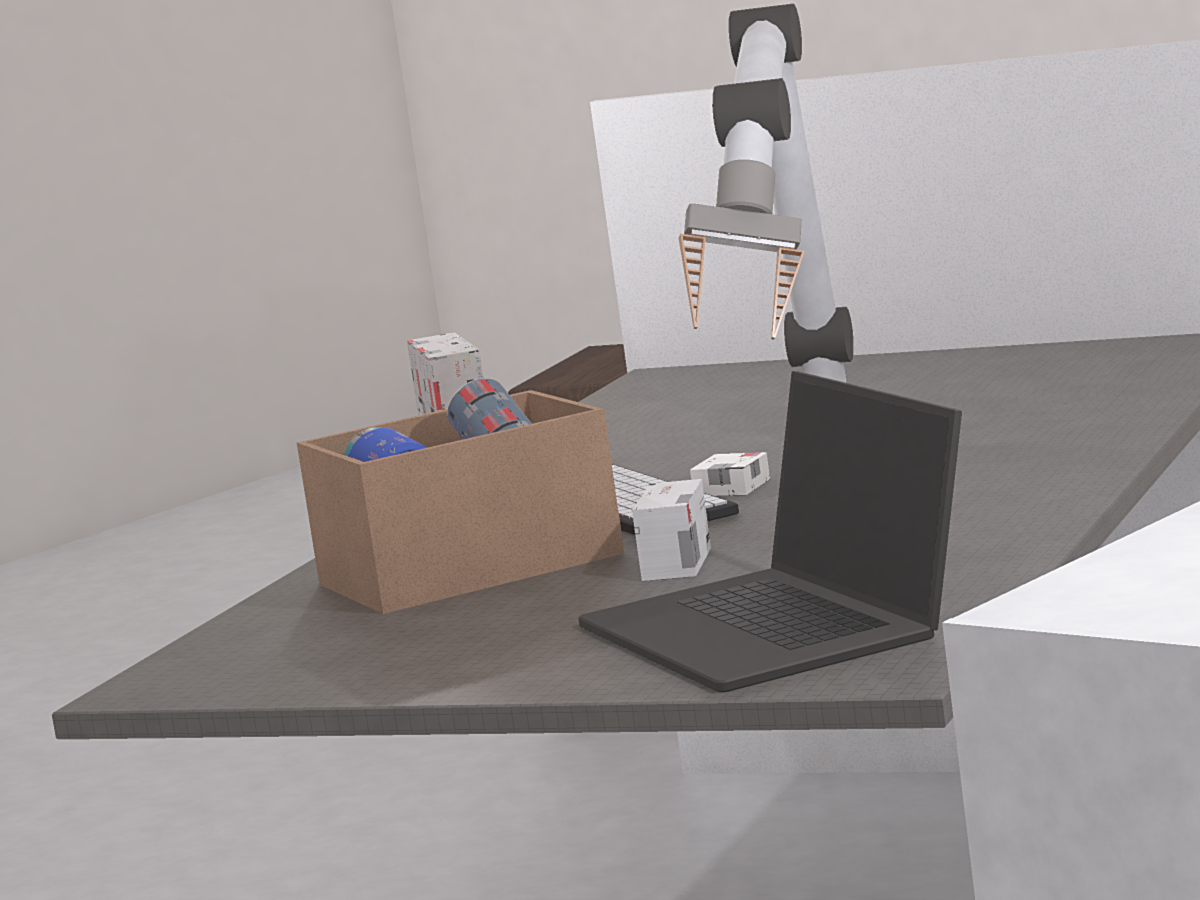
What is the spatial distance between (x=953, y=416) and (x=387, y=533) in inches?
28.33

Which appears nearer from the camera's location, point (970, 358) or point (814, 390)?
point (814, 390)

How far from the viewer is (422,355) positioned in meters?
3.812

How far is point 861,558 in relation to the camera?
315.7 cm

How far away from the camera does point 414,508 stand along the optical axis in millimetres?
3428

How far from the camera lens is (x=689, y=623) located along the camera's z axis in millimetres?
3162

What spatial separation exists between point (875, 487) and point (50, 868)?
6.905ft

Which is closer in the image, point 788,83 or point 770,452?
point 788,83

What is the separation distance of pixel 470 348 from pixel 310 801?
4.554 ft

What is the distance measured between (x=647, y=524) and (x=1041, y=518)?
0.440 metres

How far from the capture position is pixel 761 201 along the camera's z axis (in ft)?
11.242

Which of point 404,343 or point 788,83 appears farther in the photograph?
point 404,343

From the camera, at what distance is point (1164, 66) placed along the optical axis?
429.0cm

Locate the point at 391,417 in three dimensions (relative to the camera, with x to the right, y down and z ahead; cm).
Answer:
(-53.1, -8.3, 790.0)

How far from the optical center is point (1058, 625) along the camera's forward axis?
2.618 m

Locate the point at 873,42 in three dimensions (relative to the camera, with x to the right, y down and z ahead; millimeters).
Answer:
(604, -900, 6857)

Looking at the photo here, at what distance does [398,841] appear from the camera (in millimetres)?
4701
